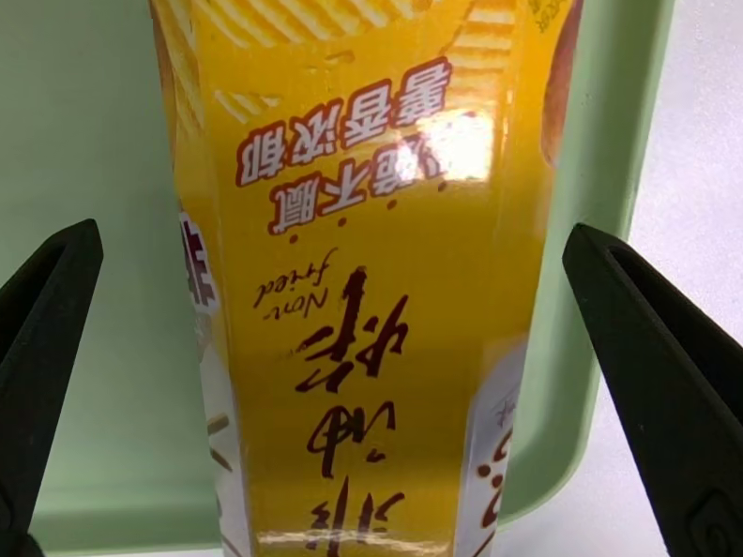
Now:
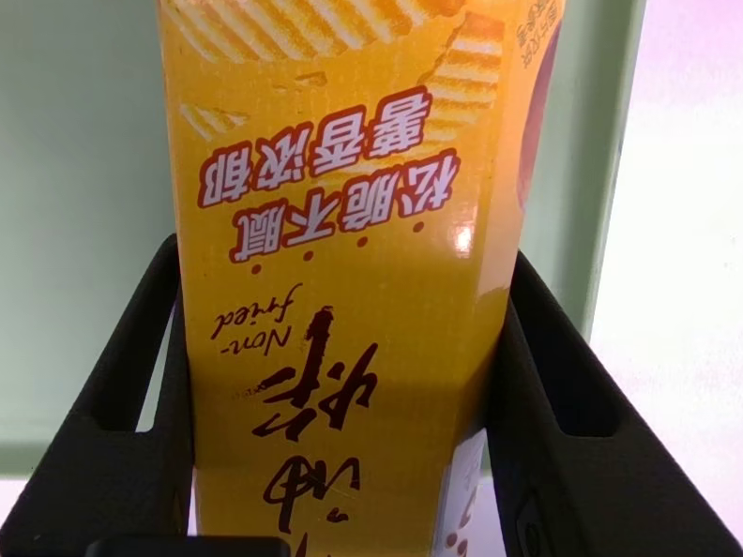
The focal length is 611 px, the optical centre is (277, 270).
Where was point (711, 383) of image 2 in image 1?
hidden
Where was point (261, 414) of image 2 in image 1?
moved
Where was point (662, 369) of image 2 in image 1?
hidden
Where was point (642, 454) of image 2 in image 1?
on the gripper
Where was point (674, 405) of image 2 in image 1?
hidden
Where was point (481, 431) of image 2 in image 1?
on the gripper
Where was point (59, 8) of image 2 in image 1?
out of view
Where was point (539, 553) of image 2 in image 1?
on the gripper
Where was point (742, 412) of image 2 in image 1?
out of view
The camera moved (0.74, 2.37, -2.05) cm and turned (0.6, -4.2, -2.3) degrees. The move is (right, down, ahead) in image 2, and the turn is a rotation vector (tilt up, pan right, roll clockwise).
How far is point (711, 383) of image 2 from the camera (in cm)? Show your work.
In image 1: hidden, so can't triangulate
Depth ≈ 20.0 cm
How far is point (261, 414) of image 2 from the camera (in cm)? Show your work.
In image 1: it moved, so can't triangulate
Depth ≈ 9.8 cm
